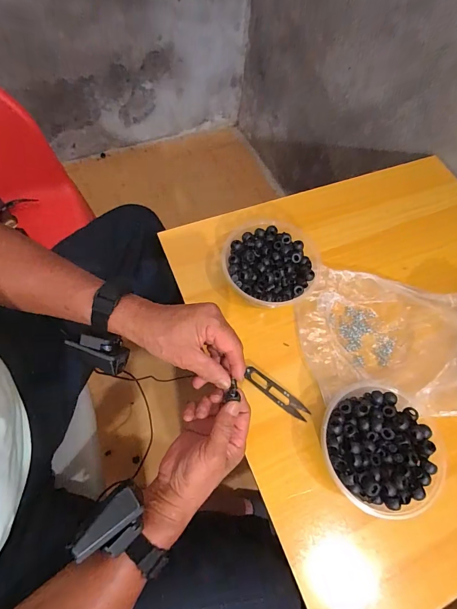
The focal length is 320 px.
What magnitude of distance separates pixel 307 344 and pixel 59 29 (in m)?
1.121

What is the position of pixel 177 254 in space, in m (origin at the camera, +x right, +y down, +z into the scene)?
(-0.083, -0.081, 0.529)

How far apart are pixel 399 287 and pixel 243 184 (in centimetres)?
103.2

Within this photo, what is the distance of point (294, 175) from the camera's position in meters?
1.117

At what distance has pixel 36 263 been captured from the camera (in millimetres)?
349

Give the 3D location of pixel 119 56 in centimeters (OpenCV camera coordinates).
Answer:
(-34.3, -78.0, 103.1)

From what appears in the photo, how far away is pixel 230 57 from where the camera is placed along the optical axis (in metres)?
1.167

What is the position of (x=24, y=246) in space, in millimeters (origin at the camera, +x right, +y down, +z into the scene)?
(-220, -62, 352)

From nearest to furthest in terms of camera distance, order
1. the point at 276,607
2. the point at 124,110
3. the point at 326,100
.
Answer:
the point at 276,607, the point at 326,100, the point at 124,110

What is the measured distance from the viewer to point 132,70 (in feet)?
3.576

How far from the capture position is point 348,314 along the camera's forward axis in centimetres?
49.8

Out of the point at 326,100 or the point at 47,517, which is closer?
the point at 47,517

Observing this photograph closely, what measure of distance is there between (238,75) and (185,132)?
292mm

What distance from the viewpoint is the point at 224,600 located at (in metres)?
0.322

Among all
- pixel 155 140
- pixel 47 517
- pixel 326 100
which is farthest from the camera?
pixel 155 140

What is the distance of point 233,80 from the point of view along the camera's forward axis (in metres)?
1.237

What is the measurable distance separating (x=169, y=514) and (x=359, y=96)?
3.154 ft

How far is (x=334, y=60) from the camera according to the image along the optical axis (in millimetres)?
838

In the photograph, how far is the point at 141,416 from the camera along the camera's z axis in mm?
880

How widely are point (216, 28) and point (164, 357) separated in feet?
4.032

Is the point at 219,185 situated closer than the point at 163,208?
No

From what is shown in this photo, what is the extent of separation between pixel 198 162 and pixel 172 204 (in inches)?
11.15
